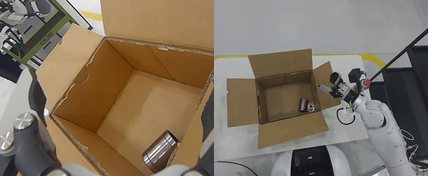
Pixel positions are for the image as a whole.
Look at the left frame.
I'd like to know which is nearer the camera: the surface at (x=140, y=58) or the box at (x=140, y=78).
The surface at (x=140, y=58)

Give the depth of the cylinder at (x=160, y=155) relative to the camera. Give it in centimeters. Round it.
35 centimeters

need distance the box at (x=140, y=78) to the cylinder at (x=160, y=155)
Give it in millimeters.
236 millimeters

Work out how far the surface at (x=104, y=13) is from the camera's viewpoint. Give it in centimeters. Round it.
43 centimeters

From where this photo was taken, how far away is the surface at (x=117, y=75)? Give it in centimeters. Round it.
52 centimeters

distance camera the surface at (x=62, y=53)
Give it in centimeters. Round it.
50 centimeters

